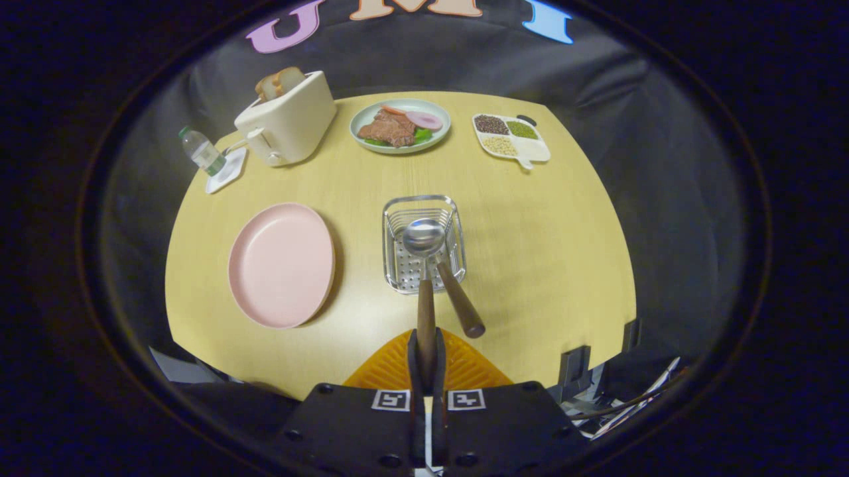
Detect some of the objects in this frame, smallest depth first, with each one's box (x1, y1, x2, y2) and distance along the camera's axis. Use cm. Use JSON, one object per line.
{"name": "white toaster", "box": [234, 71, 337, 166], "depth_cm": 25.7}
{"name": "pink plate", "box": [228, 203, 334, 329], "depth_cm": 28.2}
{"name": "cooked meat", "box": [358, 109, 415, 148], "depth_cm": 33.4}
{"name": "white divided tray", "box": [472, 113, 551, 170], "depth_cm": 37.3}

